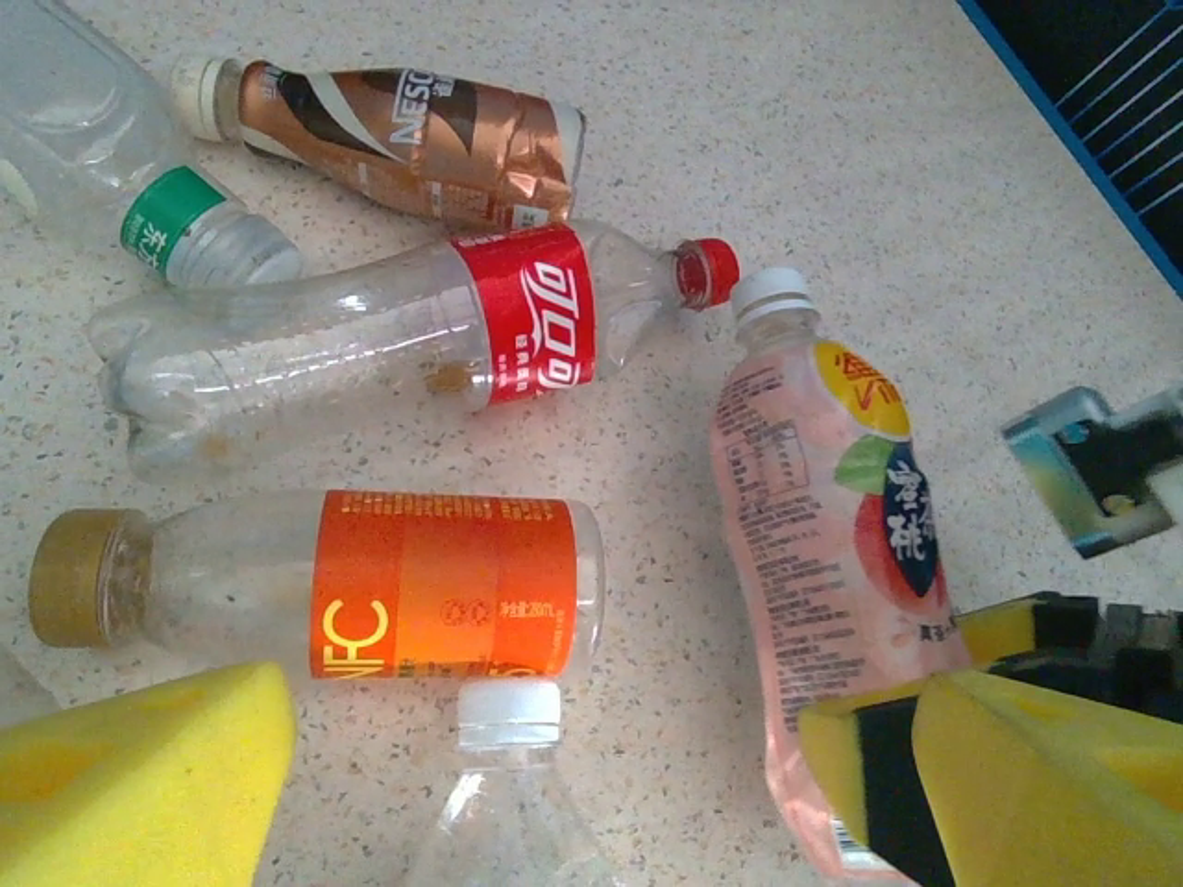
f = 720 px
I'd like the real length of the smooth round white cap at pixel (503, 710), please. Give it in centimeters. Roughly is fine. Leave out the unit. 3
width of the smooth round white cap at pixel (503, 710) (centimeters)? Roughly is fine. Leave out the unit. 2
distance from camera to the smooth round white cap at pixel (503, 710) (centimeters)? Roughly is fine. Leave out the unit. 22
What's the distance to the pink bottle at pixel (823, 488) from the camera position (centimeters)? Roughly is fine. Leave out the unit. 23
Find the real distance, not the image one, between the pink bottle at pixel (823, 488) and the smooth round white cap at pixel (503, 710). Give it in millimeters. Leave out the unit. 120
